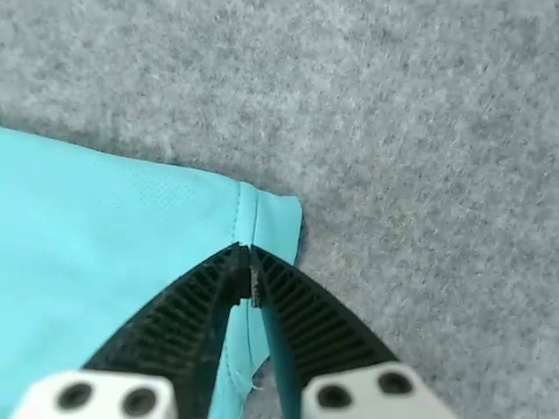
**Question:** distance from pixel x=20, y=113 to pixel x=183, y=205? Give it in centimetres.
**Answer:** About 6.8 cm.

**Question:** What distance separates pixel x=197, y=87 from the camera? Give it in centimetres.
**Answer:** About 14.8 cm.

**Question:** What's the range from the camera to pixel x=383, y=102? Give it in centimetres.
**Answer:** About 15.6 cm.

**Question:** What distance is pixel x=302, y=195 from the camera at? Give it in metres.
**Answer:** About 0.159 m.

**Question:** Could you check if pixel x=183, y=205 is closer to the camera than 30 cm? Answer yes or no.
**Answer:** Yes.

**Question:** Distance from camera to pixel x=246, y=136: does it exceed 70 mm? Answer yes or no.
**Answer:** Yes.

